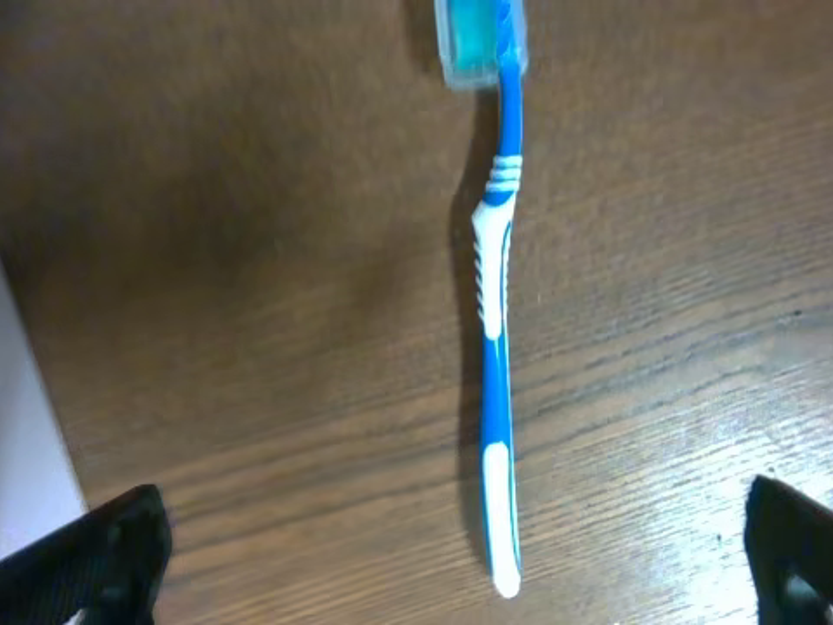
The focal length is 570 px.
Input: Q: lateral offset of the blue toothbrush from the end effector's fingertips. Reply in plain English.
Output: My estimate is 1cm to the right.
Input: The blue toothbrush: how far in front of the fingers, along the direction the hand points? Reply in plain English.
Output: 11cm more.
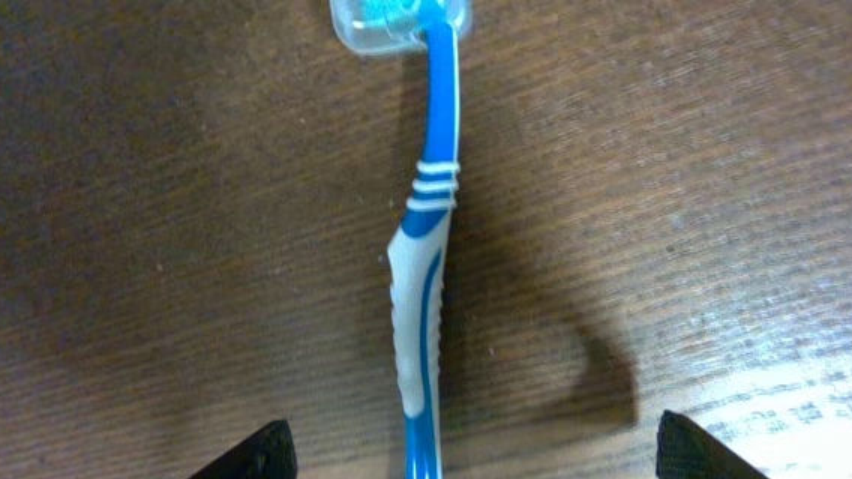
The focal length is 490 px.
Input: The blue-and-white toothbrush: how far in front of the fingers, along the direction the hand points? Reply in plain English.
Output: 3cm more.
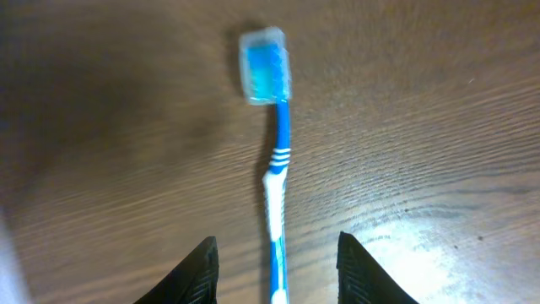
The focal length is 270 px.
Input: The toothbrush: how far in front of the fingers, along the direction the hand points? Reply in plain English.
Output: 8cm more.
